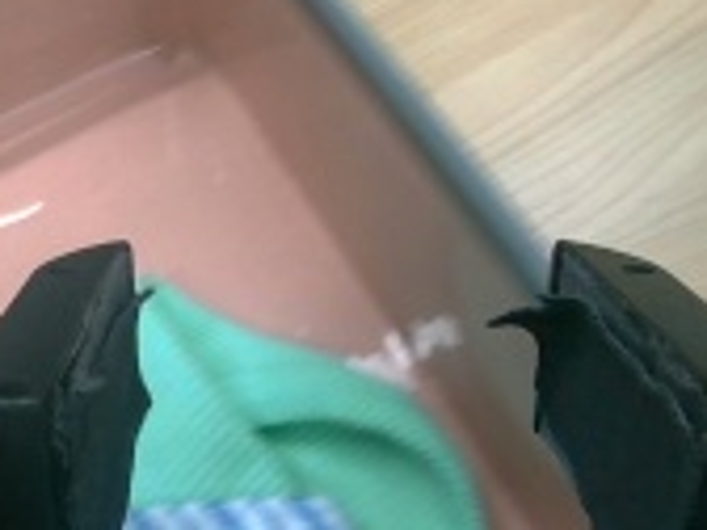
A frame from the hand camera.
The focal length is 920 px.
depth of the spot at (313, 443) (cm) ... 22.7
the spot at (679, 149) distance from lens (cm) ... 28.1
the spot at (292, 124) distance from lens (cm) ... 26.6
